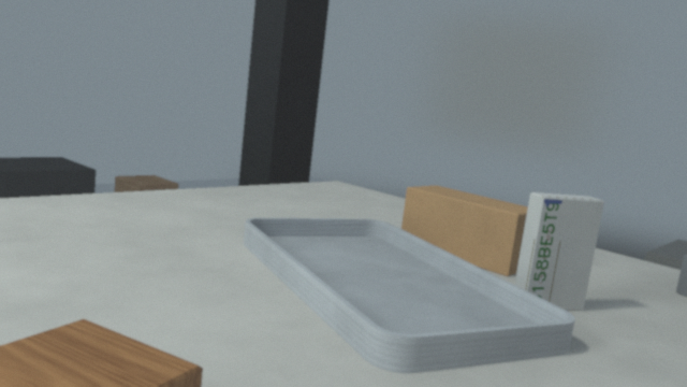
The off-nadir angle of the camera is 80 degrees.
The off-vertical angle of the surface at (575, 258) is 0 degrees.
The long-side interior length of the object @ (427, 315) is 19cm.
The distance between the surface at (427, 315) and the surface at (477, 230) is 12cm.
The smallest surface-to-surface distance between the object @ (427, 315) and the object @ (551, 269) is 1cm.
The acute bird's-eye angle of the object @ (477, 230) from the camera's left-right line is 43 degrees.
